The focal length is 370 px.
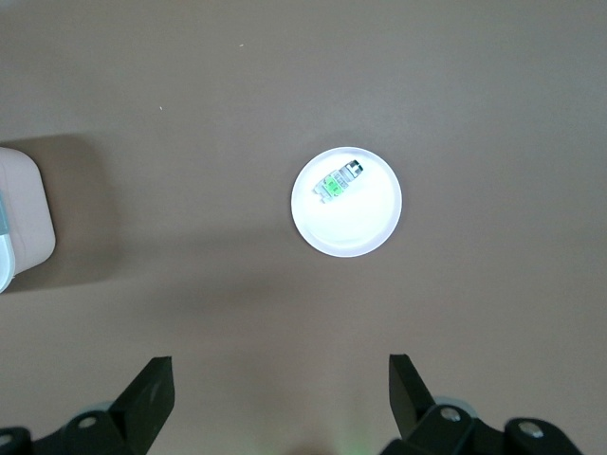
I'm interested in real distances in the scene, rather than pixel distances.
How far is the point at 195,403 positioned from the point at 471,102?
72.6cm

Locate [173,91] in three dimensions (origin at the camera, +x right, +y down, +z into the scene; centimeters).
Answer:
(-21.7, -22.5, 59.8)

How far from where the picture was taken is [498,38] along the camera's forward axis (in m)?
0.586

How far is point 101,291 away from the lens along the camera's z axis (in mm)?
651

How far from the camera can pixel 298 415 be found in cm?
69.1

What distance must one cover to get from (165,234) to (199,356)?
233 mm

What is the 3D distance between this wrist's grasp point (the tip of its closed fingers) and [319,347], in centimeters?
53.0

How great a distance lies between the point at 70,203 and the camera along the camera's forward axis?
62.6 cm

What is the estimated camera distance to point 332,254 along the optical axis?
62.8 cm

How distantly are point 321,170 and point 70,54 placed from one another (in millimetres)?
446

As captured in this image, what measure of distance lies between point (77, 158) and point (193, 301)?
312 mm

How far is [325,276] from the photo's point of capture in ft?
2.126

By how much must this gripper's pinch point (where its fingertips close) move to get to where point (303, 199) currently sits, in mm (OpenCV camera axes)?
(6, -109, 456)

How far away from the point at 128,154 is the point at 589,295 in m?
0.846

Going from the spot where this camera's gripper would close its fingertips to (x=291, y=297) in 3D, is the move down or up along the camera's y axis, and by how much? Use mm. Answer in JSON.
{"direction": "down", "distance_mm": 61}

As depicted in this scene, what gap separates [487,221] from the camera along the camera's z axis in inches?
24.94

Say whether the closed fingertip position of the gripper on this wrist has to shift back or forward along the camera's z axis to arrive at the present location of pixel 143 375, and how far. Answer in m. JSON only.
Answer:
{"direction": "back", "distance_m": 0.033}

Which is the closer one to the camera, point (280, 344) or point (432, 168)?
point (432, 168)

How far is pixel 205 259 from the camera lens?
642 mm

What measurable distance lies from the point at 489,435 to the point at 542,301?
675 mm

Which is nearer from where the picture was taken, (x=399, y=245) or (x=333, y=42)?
(x=333, y=42)

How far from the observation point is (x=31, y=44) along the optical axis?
58.5 cm

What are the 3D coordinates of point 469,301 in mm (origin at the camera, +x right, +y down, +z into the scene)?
(294, 131, 657)

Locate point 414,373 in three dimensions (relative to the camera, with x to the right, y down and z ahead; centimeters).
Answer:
(3.9, 5.2, 13.0)
